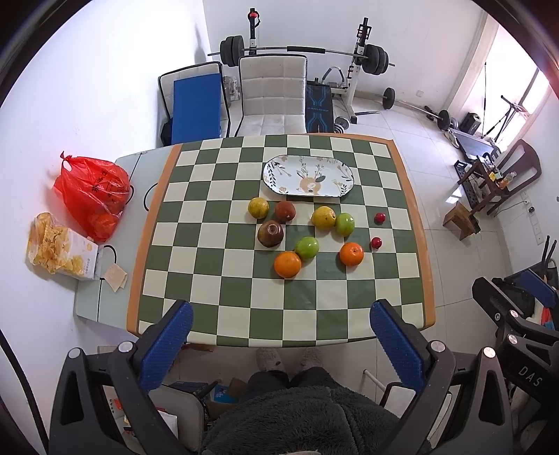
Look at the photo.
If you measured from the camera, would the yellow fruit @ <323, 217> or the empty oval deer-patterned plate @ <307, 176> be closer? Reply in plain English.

Should be the yellow fruit.

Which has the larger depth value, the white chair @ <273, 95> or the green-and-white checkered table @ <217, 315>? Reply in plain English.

The white chair sits farther back.

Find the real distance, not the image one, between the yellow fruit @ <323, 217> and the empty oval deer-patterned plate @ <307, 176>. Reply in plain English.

approx 17.8 cm

